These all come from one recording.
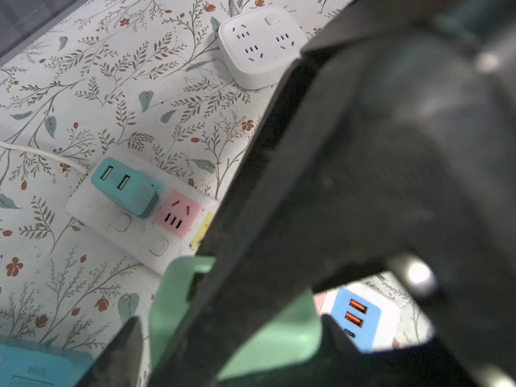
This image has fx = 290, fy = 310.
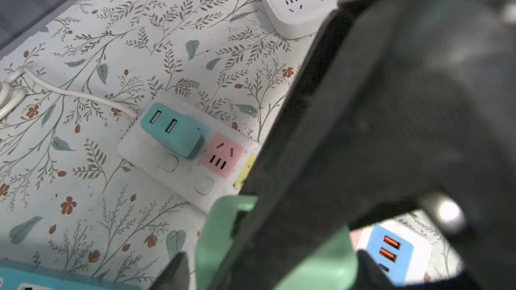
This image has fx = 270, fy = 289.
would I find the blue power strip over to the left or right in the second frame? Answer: right
